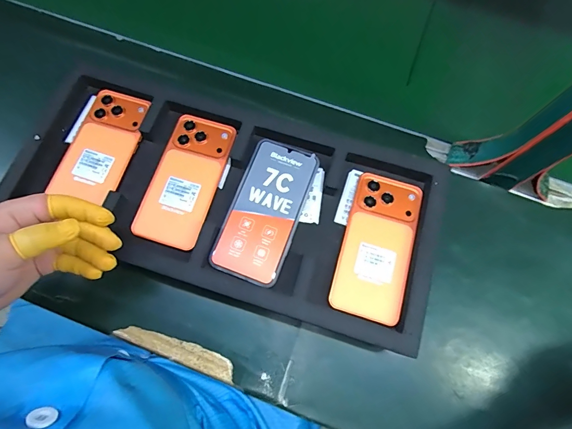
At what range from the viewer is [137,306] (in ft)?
1.330

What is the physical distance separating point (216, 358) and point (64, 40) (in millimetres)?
514

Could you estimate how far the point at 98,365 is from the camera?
293 mm

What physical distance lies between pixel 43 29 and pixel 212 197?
1.356ft

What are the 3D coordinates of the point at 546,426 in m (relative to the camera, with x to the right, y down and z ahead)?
(0.293, 0.240, 0.408)

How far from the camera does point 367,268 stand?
381mm

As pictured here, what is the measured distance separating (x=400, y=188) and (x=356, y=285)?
0.417ft

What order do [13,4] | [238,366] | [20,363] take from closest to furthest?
[20,363] → [238,366] → [13,4]

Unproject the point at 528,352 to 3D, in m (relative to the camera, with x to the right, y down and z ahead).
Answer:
(0.287, 0.164, 0.427)

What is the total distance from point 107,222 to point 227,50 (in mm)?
646

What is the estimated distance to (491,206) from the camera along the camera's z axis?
0.467 meters

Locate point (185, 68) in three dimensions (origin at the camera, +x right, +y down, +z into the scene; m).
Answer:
(-0.151, -0.218, 0.507)

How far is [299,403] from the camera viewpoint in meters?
0.381

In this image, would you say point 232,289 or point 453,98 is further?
point 453,98

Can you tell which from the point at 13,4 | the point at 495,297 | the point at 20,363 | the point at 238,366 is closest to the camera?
the point at 20,363

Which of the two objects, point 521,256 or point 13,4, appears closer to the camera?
point 521,256

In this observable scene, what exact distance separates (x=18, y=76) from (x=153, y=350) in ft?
1.635

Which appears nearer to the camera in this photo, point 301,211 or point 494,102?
point 301,211

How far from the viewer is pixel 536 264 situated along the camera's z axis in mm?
458

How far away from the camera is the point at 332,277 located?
1.240 feet

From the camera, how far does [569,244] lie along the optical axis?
0.461 m

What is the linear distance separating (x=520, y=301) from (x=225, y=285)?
1.199 feet

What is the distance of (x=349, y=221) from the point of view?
15.79 inches
